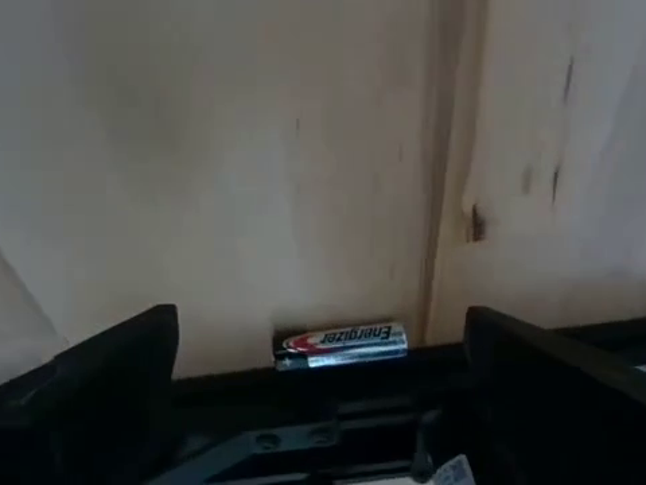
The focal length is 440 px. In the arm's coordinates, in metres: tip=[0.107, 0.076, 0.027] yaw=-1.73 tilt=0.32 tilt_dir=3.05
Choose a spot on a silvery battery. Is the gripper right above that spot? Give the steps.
Silvery battery: at (369, 342)
Going straight down, the gripper lands at: (314, 232)
Offset right in the image ≈ 0.023 m
Offset up in the image ≈ -0.048 m
Image right, in the arm's axes = (cos(yaw), sin(yaw)) = (cos(-1.73), sin(-1.73)) = (-0.159, -0.987)
Image up, in the arm's axes = (-sin(yaw), cos(yaw)) = (0.987, -0.159)
Move = offset right × image right + offset up × image up = 0.023 × (-0.159, -0.987) + (-0.048) × (0.987, -0.159) = (-0.051, -0.015) m
Target = tip + move = (0.107, 0.076) + (-0.051, -0.015) = (0.056, 0.061) m
Distance to move = √((-0.051)² + (-0.015)²) = 0.053 m
Lined up (within 0.02 m)? 0.053 ≥ 0.02, so no
